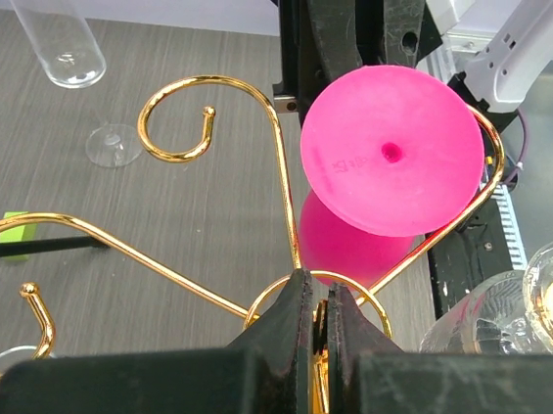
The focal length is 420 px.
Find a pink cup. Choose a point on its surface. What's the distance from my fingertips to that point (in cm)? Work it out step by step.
Where the fingertips would meet: at (322, 288), depth ≈ 14.9 cm
Pink cup: at (391, 137), depth ≈ 17.4 cm
Forward = object depth - fingertip depth = 17.4 - 14.9 = 2.5 cm
Right of the fingertips ≈ 2.8 cm
Down from the fingertips ≈ -5.9 cm
Total distance = √(forward² + right² + down²) = √(2.5² + 2.8² + (-5.9)²) = 7.0 cm
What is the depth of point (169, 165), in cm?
56.2
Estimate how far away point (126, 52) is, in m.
0.65
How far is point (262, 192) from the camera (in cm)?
56.2
